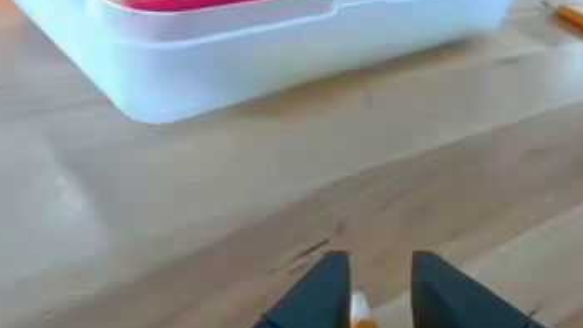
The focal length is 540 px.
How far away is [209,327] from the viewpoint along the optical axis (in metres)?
0.14

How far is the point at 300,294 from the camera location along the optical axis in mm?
82

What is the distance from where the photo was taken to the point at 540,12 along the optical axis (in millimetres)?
392

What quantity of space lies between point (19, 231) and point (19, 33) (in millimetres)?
140

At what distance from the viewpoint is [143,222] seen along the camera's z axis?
173mm

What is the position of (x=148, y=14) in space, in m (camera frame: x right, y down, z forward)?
(-0.047, -0.049, 0.184)

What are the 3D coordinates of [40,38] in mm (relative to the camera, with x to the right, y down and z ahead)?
(-118, -59, 266)

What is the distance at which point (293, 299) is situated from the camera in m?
0.08

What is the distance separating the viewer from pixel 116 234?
0.17 metres

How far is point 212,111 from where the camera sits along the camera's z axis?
0.23 metres

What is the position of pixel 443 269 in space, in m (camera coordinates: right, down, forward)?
(0.027, 0.019, 0.094)

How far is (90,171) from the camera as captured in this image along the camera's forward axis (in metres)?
0.19

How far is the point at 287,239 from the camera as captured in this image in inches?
6.81
